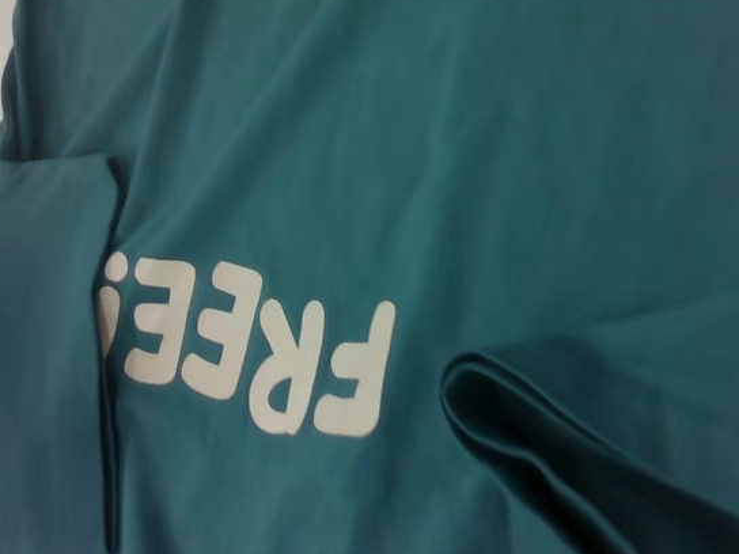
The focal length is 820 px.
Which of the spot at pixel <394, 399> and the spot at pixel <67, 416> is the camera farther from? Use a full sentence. Comparing the spot at pixel <394, 399> with the spot at pixel <67, 416>, the object at greater depth is the spot at pixel <67, 416>.
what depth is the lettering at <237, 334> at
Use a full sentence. The range from the camera to the lettering at <237, 334> is 33.3cm.
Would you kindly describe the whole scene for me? A teal fabric item, which looks like a T-shirt, fills almost the entire view. Pale letters reading "FREE!" are printed on it and appear upside down. There are folds in the cloth at the left and lower right, and a small patch of pale background shows in the upper left corner.
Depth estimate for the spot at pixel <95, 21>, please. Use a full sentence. In this image, the depth of the spot at pixel <95, 21> is roughly 44.6cm.
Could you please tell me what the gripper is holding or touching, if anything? Nothing visible; no gripper in view
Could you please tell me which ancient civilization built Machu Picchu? The Inca
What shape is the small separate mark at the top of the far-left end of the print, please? Roughly round
